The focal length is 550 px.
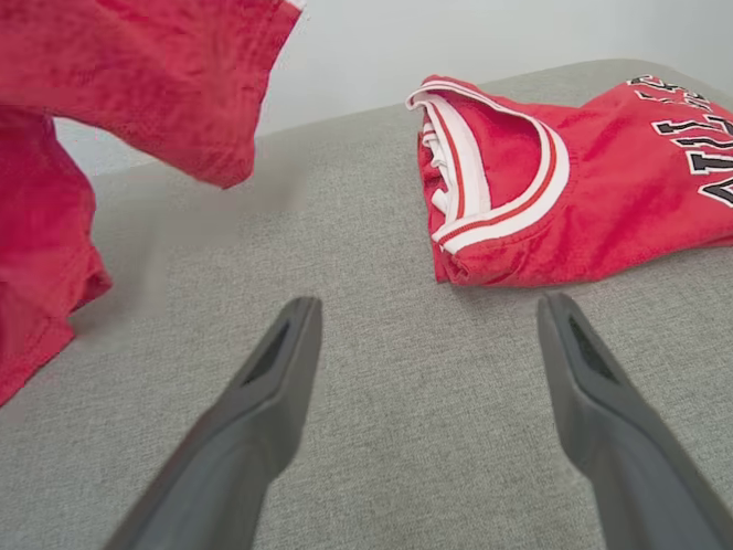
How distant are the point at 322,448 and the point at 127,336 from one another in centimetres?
13.1

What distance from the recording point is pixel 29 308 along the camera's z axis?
0.273m

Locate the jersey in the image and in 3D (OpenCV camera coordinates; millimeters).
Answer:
(624, 179), at (129, -49, 256)

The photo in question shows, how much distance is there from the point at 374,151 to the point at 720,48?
1.952 feet

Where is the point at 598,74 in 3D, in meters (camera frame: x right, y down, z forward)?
(0.216, -0.189, 0.483)

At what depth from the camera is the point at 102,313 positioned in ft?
1.005

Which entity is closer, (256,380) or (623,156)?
(256,380)

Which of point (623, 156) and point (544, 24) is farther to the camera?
point (544, 24)

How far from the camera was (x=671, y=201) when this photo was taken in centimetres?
25.1

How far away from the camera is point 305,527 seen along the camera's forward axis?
195 mm

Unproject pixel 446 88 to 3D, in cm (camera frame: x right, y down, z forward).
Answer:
(5.0, -11.8, 34.0)

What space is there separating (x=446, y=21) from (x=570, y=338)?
2.086 ft

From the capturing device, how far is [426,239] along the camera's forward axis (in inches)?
11.63

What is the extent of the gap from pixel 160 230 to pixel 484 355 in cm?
23.3

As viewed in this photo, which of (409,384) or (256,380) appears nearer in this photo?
(256,380)

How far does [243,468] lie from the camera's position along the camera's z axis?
0.245ft

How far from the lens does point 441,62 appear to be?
666 millimetres

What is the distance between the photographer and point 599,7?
64.3 cm
